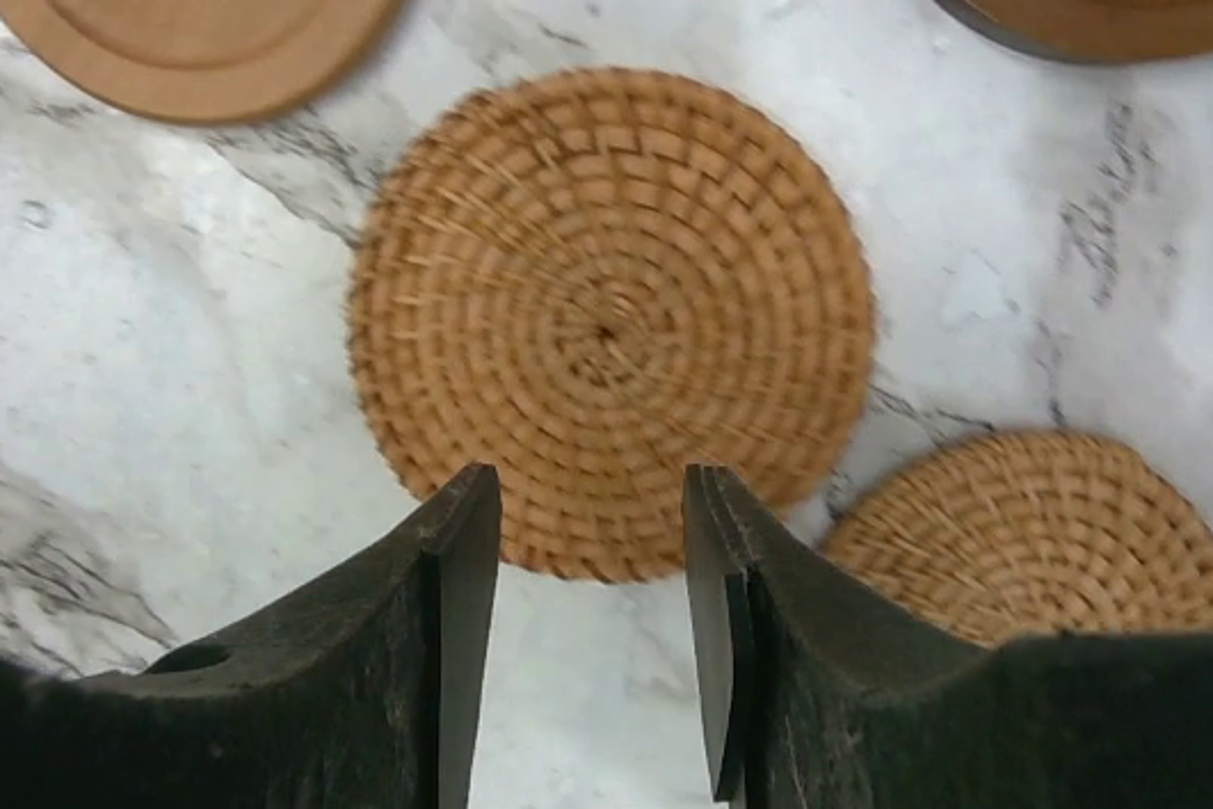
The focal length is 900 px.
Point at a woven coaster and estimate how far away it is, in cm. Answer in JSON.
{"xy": [611, 273], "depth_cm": 18.0}
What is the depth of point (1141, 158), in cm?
17.6
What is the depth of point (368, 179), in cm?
18.1
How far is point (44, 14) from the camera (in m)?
0.167
